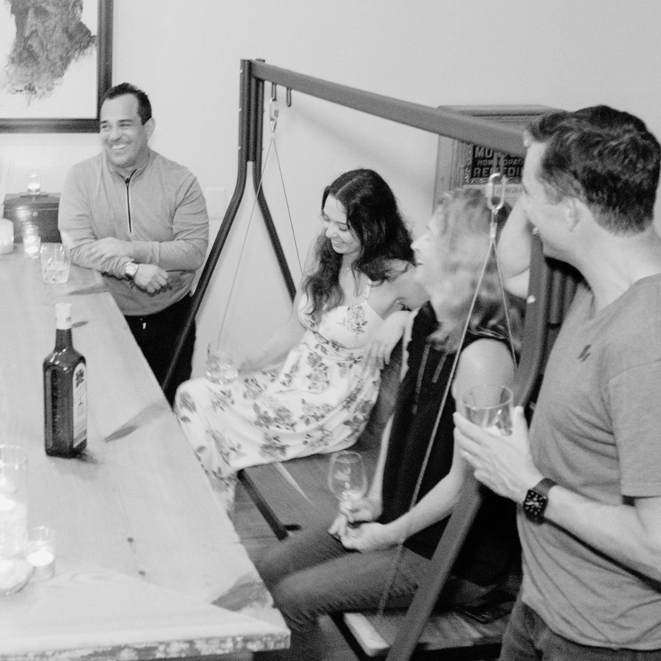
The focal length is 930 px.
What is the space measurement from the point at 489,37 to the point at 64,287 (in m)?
2.15

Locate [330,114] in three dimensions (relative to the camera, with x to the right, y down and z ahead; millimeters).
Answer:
(1, -894, 3855)

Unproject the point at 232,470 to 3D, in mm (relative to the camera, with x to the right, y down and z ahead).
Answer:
(-270, 385, 2554)

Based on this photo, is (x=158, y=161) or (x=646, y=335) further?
(x=158, y=161)

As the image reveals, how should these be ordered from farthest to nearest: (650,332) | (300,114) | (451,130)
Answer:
1. (300,114)
2. (451,130)
3. (650,332)

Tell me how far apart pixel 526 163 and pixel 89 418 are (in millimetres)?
1027

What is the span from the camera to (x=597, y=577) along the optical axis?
4.41ft

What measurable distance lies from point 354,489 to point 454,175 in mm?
2013

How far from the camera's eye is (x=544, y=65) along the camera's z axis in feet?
13.2

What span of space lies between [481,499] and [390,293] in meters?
1.04

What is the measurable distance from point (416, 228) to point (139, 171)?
1.28 meters

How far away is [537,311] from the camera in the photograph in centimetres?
154

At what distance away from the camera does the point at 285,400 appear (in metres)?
2.61

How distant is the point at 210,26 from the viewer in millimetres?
3667

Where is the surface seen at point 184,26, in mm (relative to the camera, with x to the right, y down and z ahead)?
(-569, -1186, 3639)

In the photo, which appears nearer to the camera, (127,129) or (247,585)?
(247,585)

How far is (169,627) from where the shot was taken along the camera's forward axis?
1.23 m

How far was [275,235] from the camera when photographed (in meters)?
3.65

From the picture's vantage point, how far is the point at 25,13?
11.3 ft

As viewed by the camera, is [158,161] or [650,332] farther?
[158,161]

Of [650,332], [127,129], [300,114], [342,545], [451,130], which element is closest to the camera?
[650,332]

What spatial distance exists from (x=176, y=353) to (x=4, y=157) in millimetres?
1034

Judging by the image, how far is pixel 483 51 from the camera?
156 inches
